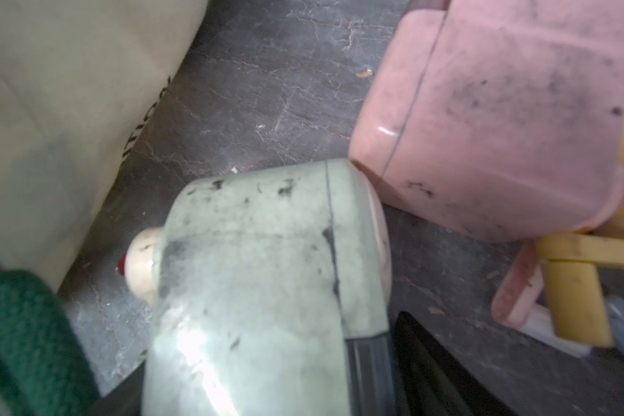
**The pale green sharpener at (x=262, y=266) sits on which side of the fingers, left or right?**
Left

